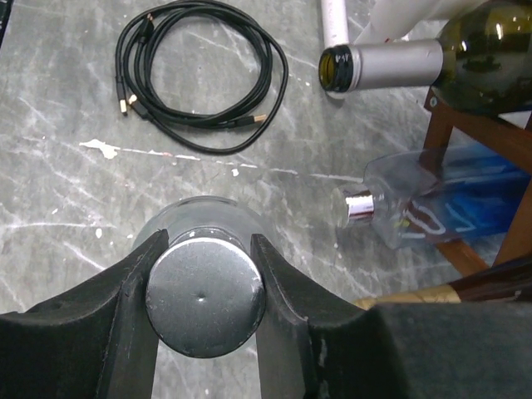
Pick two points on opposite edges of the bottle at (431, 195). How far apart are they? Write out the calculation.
True size ~ 7.6 cm
Opposite edges: (426, 150), (438, 242)
Apparent size = sqrt((438 - 426)**2 + (242 - 150)**2) = 93 px
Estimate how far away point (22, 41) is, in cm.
37.1
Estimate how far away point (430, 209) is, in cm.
27.1
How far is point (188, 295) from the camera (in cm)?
9.8
